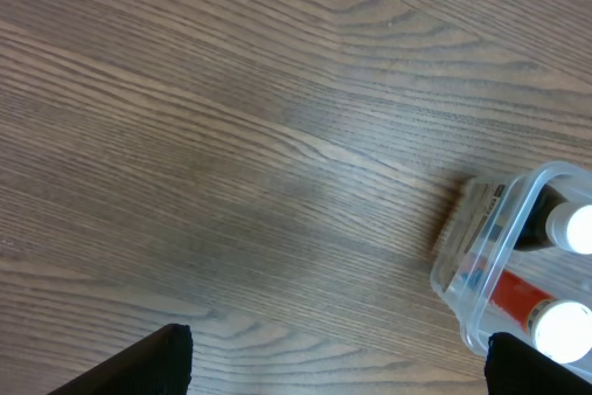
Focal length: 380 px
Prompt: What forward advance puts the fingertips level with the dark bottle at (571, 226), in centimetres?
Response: 12.4 centimetres ahead.

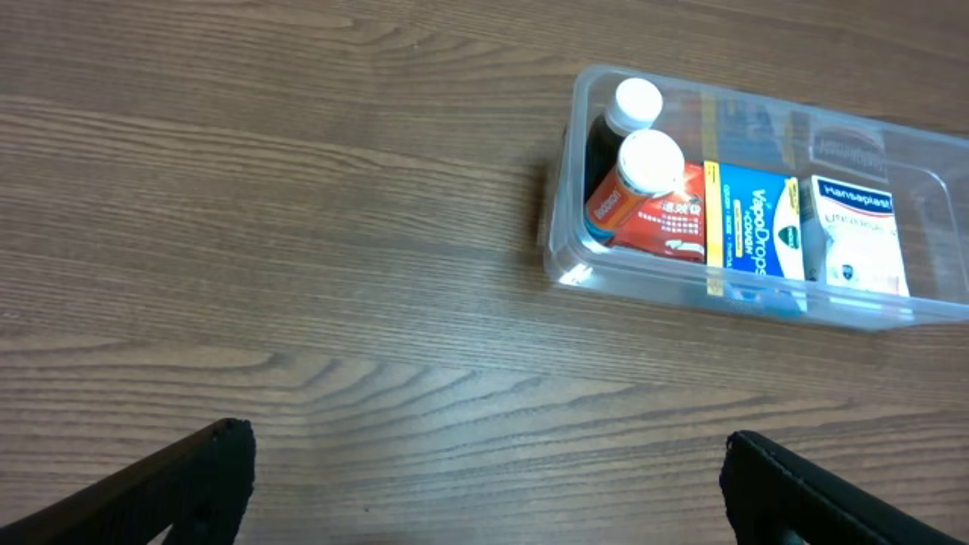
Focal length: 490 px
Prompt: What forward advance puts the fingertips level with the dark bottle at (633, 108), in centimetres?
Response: 23.0 centimetres ahead.

